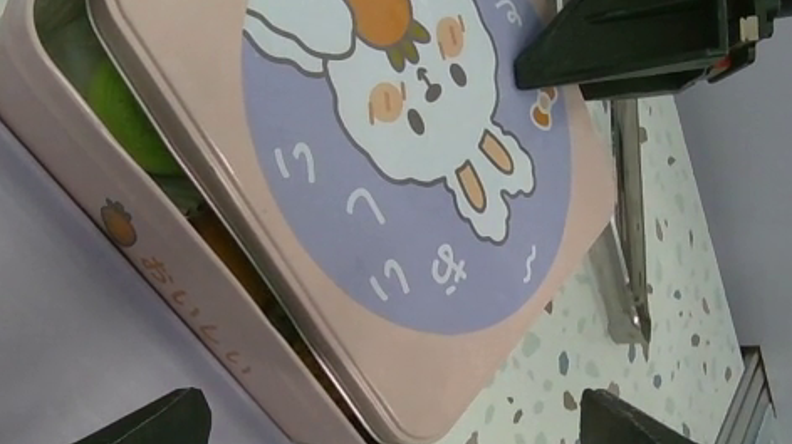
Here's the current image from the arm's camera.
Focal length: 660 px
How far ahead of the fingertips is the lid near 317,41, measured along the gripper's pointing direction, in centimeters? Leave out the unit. 11.8
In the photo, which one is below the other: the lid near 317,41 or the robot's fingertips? the robot's fingertips
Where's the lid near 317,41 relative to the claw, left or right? left
